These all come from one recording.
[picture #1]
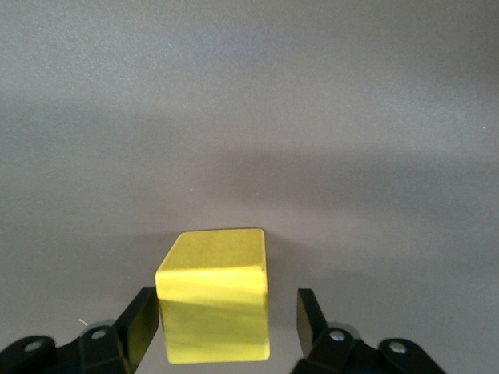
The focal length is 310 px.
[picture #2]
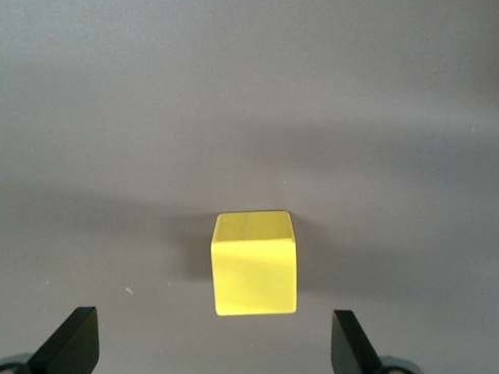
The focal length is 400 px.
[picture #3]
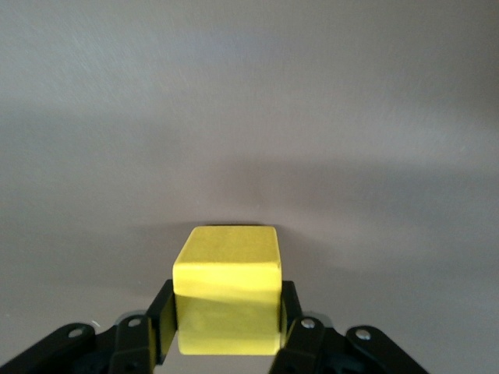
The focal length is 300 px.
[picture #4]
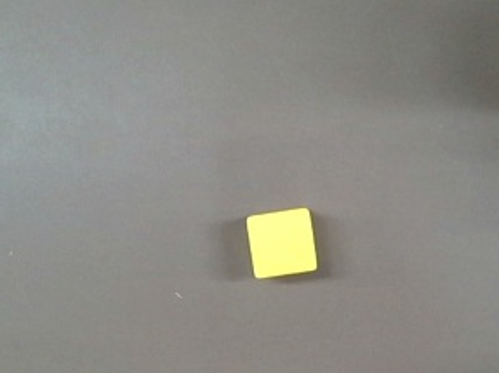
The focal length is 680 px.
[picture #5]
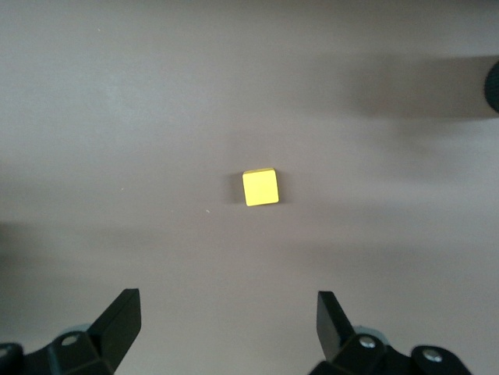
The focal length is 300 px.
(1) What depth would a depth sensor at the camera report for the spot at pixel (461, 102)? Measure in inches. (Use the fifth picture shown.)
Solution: I'd estimate 18.9 in.
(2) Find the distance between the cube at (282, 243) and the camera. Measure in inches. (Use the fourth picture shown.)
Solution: Roughly 20.7 in.
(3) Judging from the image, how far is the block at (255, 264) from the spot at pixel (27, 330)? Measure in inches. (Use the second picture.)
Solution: Best guess: 8.0 in.
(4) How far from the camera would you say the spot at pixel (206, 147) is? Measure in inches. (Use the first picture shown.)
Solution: Close to 6.7 in.
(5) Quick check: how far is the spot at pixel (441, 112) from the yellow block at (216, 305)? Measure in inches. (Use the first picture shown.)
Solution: ~6.0 in
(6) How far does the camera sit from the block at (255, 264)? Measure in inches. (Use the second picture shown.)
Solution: That's 9.3 in.
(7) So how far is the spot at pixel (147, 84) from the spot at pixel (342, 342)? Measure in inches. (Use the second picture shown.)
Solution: Somewhere around 7.7 in.
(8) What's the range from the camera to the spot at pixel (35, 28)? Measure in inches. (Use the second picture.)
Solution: Roughly 9.7 in from the viewpoint.
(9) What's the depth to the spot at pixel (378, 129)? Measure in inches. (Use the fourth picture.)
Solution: The camera is 22.7 in from the spot at pixel (378, 129).
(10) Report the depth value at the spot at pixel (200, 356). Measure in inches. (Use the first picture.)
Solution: About 5.6 in from the camera.
